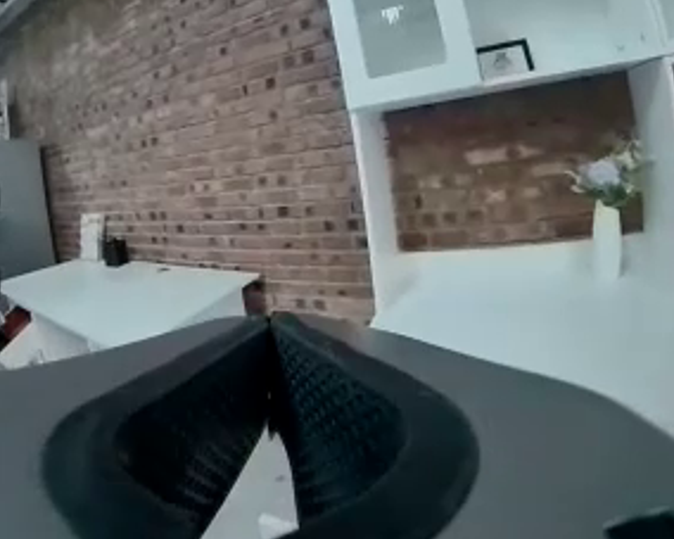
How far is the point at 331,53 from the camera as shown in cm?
100.7

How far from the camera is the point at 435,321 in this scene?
0.87 metres

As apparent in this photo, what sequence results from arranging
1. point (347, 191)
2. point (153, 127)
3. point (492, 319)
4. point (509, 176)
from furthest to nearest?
point (153, 127) > point (347, 191) > point (509, 176) > point (492, 319)

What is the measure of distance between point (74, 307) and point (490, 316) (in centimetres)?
126.3

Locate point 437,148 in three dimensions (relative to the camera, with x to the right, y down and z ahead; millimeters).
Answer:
(308, -340, 1020)

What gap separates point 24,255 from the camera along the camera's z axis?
166.5 cm

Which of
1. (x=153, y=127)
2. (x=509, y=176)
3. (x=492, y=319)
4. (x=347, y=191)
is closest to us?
(x=492, y=319)

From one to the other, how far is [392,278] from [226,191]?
715 mm

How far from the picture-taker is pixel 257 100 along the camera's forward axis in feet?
3.77

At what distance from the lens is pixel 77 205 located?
1.70 metres

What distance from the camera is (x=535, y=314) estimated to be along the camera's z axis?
2.678 ft

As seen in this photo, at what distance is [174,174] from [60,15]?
4.494 ft

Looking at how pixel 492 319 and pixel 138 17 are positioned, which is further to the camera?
pixel 138 17

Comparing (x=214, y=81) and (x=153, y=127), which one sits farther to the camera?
(x=153, y=127)

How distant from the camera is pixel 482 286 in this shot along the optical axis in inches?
39.11

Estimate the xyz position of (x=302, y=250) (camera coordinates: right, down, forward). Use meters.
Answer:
(-0.120, -0.064, 1.295)

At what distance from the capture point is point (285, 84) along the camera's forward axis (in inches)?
43.05

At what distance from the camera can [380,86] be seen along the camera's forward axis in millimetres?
712

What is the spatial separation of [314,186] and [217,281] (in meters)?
0.51

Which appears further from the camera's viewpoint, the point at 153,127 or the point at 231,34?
the point at 153,127

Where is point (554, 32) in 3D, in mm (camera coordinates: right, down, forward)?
(601, -555, 744)

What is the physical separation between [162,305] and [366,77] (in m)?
0.94

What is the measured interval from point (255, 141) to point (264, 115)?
0.10 metres
